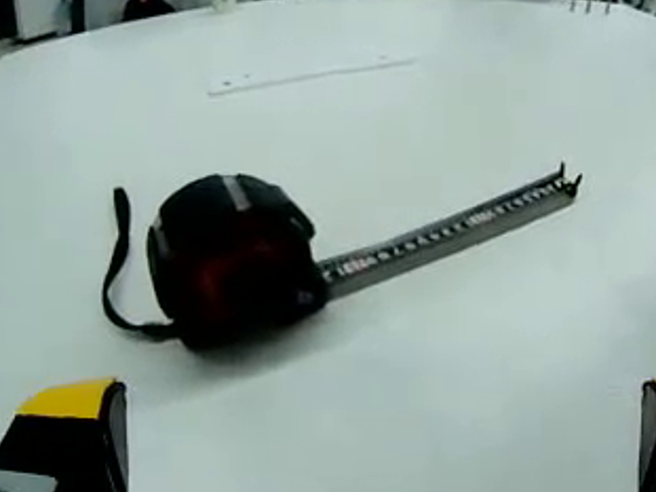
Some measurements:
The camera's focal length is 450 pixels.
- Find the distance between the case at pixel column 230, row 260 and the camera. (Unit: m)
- Somewhere near 0.201 metres.
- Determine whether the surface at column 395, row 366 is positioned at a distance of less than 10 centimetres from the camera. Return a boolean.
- False
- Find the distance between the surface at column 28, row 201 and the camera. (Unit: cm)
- 35.2 centimetres or so.
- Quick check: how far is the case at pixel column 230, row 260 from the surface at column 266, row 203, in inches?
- About 1.2 inches apart.
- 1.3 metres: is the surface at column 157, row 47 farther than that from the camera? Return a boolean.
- False
